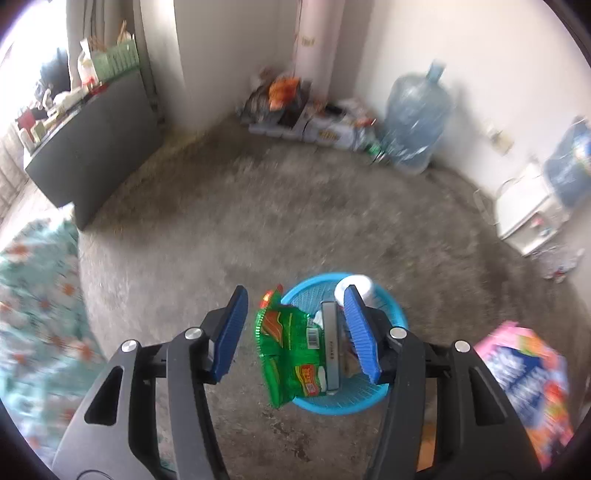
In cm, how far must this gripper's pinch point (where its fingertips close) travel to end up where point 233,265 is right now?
52.3

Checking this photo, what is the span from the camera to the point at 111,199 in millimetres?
699

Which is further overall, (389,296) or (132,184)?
(132,184)

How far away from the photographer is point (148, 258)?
0.601m

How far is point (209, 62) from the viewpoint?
69.3 cm

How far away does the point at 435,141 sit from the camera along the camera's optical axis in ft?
2.519

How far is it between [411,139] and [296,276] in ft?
2.289

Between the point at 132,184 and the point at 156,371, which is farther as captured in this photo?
the point at 132,184

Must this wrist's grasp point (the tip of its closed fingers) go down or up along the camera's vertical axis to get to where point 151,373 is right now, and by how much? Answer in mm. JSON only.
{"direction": "down", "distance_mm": 18}

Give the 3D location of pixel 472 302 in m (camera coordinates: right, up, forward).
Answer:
(0.626, -0.243, 0.603)

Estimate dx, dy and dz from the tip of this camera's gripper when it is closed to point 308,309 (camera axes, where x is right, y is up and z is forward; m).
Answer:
(0.021, -0.101, 0.269)

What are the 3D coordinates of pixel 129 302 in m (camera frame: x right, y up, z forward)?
(-0.506, -0.203, 0.523)

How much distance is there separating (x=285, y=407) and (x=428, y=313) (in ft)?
1.612

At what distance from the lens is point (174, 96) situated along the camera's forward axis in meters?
0.731

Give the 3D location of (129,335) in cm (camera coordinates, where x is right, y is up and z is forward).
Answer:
(-48.7, -29.2, 47.5)

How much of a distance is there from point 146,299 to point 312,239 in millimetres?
539

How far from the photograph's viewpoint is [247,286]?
59.3cm

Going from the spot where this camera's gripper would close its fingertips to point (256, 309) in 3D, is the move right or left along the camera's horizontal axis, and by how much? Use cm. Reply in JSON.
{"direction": "left", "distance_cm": 10.5}

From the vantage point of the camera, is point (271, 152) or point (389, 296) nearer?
point (389, 296)

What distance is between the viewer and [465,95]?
64.3 centimetres

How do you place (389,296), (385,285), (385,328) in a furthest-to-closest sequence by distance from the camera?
(385,285) → (389,296) → (385,328)

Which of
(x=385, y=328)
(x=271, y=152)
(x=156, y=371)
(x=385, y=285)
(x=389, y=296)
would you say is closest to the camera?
(x=156, y=371)

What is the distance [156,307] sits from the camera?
0.532 m

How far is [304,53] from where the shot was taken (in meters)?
0.714

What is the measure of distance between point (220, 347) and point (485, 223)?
1172mm

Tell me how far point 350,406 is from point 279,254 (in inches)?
17.56

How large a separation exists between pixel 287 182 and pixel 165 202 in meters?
0.448
